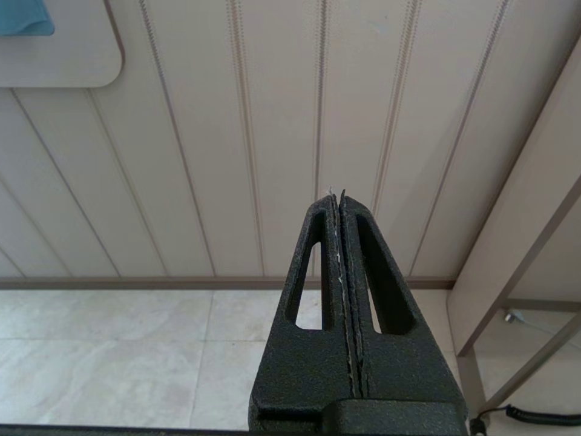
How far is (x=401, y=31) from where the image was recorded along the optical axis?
54.4 centimetres

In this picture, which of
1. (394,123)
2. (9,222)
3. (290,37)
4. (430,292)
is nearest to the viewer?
(290,37)

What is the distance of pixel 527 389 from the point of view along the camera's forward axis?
2.690 feet

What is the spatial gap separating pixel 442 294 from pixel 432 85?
57.1 centimetres

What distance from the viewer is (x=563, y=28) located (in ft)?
1.742

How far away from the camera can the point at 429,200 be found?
0.769 m

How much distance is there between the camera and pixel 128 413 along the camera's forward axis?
0.798 metres

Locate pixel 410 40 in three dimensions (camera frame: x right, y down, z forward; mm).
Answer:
(168, -248, 551)

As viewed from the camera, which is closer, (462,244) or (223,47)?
(223,47)

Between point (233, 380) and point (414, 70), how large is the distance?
68.6cm

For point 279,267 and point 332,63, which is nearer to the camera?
point 332,63

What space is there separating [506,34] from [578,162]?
0.201 meters

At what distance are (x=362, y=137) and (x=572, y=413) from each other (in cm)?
71.3

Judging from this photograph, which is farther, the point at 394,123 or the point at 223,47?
the point at 394,123

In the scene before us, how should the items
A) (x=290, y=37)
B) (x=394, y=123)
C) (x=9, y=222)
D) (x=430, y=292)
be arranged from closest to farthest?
1. (x=290, y=37)
2. (x=394, y=123)
3. (x=9, y=222)
4. (x=430, y=292)

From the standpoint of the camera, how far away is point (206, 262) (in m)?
0.927

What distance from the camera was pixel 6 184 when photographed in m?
0.757

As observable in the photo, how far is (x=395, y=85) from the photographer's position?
23.67 inches

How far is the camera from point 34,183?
2.476ft

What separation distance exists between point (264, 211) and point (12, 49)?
46.7 cm

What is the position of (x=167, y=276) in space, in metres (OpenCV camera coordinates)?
(-0.296, 0.142, 0.967)

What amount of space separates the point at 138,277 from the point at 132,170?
1.115 ft

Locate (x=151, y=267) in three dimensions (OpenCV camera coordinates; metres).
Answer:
(-0.326, 0.116, 0.942)
